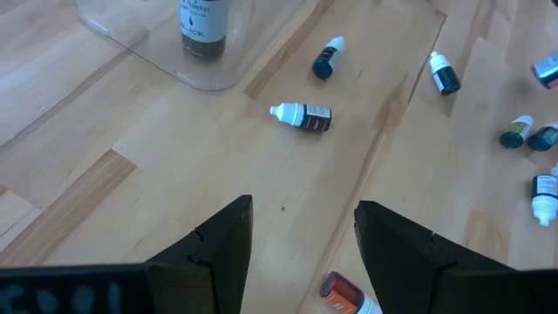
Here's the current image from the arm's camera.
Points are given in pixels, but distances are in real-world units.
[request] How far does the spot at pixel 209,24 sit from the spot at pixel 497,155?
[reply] 293 millimetres
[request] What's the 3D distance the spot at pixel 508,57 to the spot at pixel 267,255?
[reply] 383 millimetres
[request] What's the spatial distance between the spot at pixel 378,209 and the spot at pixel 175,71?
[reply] 199 millimetres
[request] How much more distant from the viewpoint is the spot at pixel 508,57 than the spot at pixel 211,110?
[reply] 125 millimetres
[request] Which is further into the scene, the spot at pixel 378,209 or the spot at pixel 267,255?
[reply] the spot at pixel 267,255
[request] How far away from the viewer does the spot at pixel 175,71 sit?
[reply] 227 millimetres
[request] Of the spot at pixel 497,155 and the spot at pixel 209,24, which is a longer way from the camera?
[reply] the spot at pixel 497,155
